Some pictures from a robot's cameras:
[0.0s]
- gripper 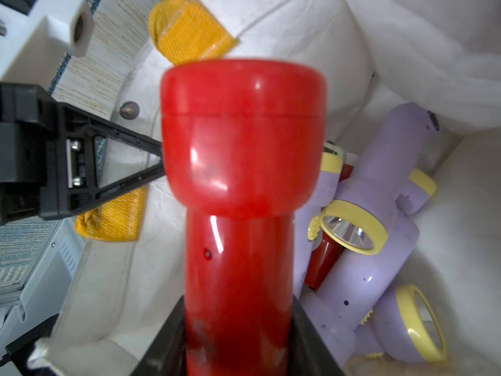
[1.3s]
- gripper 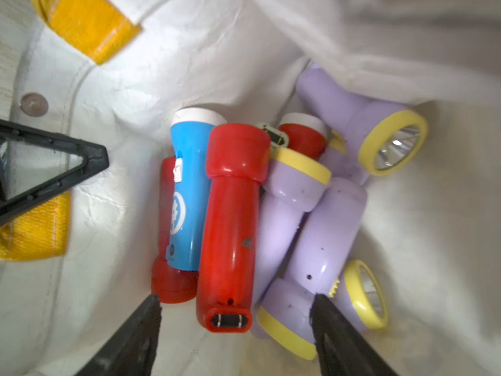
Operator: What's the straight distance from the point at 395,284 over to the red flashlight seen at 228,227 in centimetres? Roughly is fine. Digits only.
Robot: 14
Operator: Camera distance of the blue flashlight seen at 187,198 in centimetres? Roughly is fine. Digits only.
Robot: 17
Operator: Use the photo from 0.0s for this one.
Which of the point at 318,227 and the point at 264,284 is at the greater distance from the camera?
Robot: point at 318,227
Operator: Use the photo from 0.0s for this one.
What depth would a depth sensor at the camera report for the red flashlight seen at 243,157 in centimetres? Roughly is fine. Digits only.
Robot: 6
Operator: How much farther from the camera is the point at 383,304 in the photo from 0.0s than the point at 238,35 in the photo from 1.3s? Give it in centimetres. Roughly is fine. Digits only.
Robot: 5
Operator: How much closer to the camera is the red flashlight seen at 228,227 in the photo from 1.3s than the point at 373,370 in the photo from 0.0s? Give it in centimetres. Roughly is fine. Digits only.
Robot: 5
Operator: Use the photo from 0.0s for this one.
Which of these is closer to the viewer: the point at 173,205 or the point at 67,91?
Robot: point at 173,205
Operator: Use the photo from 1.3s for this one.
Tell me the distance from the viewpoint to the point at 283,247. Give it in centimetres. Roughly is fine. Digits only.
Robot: 17
